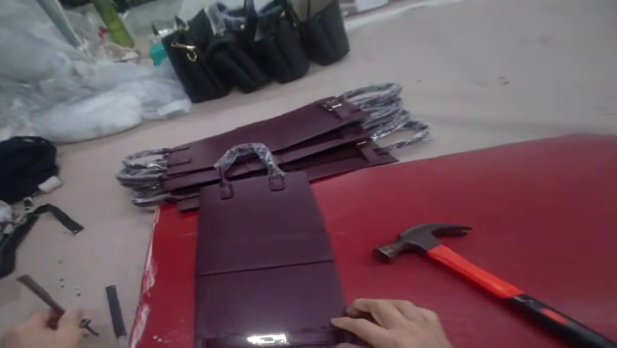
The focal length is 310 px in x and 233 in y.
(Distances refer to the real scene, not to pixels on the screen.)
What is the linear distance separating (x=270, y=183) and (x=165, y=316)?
31.1 cm

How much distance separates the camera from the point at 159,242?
1.454 feet

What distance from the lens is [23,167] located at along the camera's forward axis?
65.1 centimetres

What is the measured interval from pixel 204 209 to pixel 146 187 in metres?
0.162

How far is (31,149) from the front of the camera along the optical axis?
68.7 centimetres

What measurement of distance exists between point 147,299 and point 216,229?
0.548ft

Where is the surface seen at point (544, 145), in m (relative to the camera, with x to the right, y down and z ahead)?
(0.306, -0.037, 0.534)

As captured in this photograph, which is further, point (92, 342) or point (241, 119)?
point (241, 119)

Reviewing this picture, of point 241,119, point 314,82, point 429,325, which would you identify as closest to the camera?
point 429,325

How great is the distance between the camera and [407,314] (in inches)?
11.32

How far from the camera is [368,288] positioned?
1.167ft

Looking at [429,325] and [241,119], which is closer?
[429,325]

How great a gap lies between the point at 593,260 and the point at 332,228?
0.878 feet

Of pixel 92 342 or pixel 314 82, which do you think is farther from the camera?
pixel 314 82

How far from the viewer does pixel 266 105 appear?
0.819 m

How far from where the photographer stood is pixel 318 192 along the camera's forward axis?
0.501 metres

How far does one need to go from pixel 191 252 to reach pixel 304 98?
1.881ft

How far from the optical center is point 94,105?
78.9cm

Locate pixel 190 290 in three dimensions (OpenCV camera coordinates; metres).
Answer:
(-0.153, 0.198, 0.358)

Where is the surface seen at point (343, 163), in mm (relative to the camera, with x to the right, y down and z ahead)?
(52, -18, 561)

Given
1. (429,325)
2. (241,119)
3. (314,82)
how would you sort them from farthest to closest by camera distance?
(314,82), (241,119), (429,325)

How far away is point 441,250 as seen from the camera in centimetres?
37.5

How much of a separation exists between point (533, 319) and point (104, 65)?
1089mm
